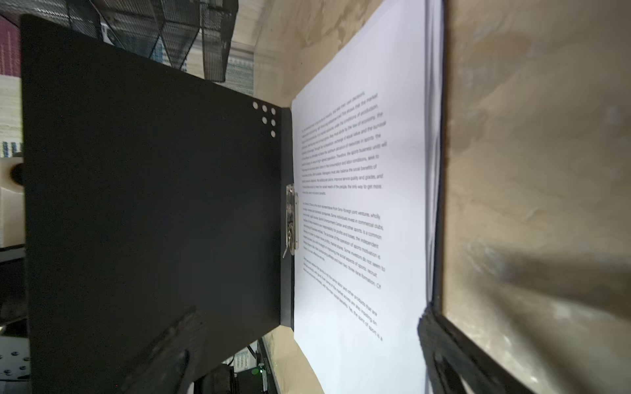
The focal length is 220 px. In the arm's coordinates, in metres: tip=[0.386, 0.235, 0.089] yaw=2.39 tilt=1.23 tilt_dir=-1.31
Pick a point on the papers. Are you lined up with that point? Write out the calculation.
Papers: pixel (358, 205)
Where the gripper would land if lowered straight down: (428, 295)
Gap right in the image: about -0.058 m
Gap up in the image: about 0.047 m
Image right, in the arm's axes = (cos(yaw), sin(yaw)) = (cos(2.39), sin(2.39)) = (-0.731, 0.683)
Image up, in the arm's axes = (-sin(yaw), cos(yaw)) = (-0.683, -0.731)
Move = gap right * image right + gap up * image up = -0.058 * (-0.731, 0.683) + 0.047 * (-0.683, -0.731) = (0.010, -0.074) m
Goal = tip + move = (0.386, 0.235) + (0.010, -0.074) = (0.396, 0.161) m
Length of the move = sqrt(0.010^2 + (-0.074)^2) = 0.075 m
Lined up (within 0.02 m)? 0.075 >= 0.02, so no
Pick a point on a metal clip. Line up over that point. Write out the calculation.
Metal clip: pixel (290, 219)
Where the gripper would land if lowered straight down: (428, 295)
Gap right in the image: about -0.213 m
Gap up in the image: about 0.030 m
Image right, in the arm's axes = (cos(yaw), sin(yaw)) = (cos(2.39), sin(2.39)) = (-0.731, 0.683)
Image up, in the arm's axes = (-sin(yaw), cos(yaw)) = (-0.683, -0.731)
Move = gap right * image right + gap up * image up = -0.213 * (-0.731, 0.683) + 0.030 * (-0.683, -0.731) = (0.135, -0.167) m
Goal = tip + move = (0.386, 0.235) + (0.135, -0.167) = (0.521, 0.068) m
Length of the move = sqrt(0.135^2 + (-0.167)^2) = 0.215 m
Lined up before the move (within 0.02 m)? 0.215 >= 0.02, so no
